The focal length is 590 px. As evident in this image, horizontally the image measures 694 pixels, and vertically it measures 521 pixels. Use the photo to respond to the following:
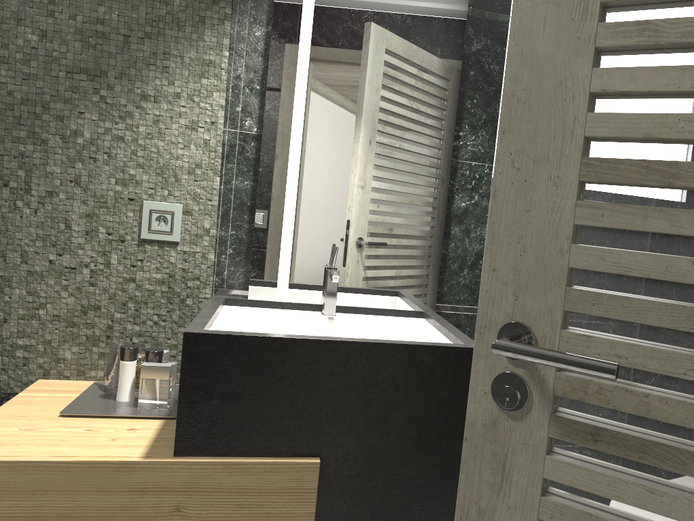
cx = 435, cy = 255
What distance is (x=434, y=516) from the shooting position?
5.54 feet

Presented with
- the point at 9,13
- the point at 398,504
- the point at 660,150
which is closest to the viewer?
the point at 660,150

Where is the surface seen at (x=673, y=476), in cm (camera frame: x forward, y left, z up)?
(84, -34, -31)

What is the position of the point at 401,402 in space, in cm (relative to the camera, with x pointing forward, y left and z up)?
(164, 10, -40)

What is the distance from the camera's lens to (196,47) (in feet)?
6.57

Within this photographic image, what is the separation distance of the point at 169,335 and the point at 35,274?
46 centimetres

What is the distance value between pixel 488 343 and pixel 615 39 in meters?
0.50

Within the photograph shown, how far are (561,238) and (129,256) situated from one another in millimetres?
1652

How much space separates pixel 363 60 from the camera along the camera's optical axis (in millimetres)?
2094

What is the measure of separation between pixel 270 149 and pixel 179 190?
0.34 meters

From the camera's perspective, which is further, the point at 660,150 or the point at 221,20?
the point at 221,20

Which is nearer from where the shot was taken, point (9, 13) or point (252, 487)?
point (252, 487)

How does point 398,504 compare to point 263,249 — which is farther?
point 263,249

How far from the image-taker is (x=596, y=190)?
0.90 m

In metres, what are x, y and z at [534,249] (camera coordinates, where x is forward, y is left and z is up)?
(0.92, -0.15, 0.01)

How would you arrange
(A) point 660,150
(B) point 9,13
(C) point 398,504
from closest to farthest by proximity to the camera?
(A) point 660,150 → (C) point 398,504 → (B) point 9,13

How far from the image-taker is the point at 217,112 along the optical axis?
203 centimetres

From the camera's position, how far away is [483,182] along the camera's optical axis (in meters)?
2.29

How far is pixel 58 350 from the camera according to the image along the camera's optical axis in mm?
1978

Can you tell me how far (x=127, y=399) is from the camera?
72.6 inches

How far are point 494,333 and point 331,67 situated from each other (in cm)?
144

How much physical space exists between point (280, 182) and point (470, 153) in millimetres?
712

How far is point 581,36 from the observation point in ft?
2.91
